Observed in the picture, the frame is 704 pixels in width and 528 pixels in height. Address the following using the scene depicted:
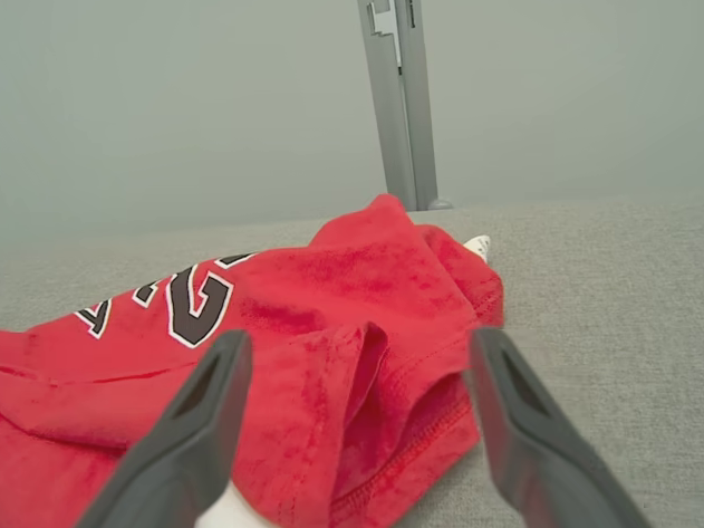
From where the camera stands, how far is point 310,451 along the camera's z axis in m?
0.192

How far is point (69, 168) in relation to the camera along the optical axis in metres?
0.882

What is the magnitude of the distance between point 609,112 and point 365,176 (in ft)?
1.044

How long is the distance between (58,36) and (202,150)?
250 millimetres

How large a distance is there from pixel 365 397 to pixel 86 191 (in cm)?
82.7

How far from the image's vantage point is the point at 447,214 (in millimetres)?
454

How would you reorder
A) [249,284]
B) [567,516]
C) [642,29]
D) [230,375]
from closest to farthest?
1. [567,516]
2. [230,375]
3. [249,284]
4. [642,29]

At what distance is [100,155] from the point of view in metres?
0.857

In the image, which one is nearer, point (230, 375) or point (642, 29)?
point (230, 375)

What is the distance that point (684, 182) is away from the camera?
71.0 cm

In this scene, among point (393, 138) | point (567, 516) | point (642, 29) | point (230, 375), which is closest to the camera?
point (567, 516)

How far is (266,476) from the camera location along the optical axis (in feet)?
0.629

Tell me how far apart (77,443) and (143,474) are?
21.3 centimetres

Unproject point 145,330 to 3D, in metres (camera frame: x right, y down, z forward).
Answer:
(-0.124, 0.041, 0.327)

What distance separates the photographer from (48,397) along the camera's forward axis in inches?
10.90

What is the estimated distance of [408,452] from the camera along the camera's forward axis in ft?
0.707

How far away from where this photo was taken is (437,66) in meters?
0.709

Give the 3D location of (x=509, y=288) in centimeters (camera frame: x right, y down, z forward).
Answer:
(9.2, 1.5, 32.6)

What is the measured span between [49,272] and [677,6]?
2.307 feet

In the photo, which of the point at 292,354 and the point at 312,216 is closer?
the point at 292,354

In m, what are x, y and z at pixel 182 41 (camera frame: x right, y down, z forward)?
(-0.226, -0.296, 0.748)

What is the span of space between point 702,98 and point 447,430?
2.071ft
